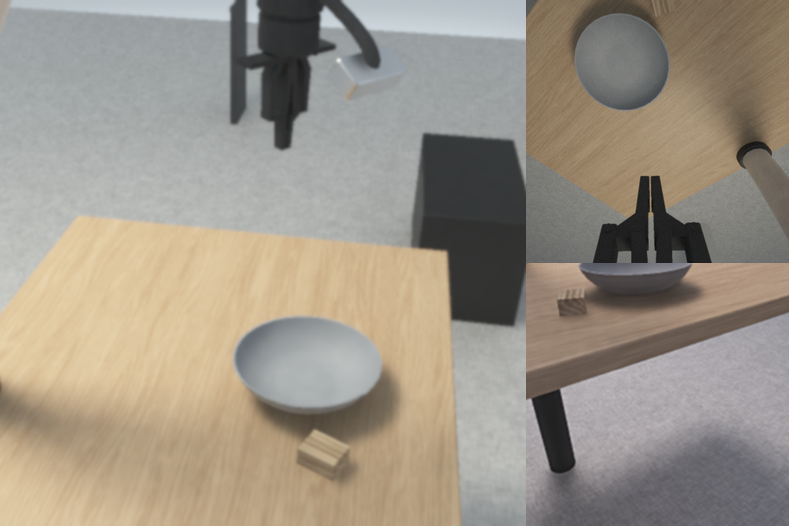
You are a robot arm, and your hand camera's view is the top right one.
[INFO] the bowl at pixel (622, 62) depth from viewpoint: 0.417 meters
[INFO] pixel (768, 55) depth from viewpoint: 0.430 meters
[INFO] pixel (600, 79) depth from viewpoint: 0.427 meters
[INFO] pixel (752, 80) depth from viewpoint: 0.459 meters
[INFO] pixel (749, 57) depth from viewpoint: 0.431 meters
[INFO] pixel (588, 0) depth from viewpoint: 0.358 meters
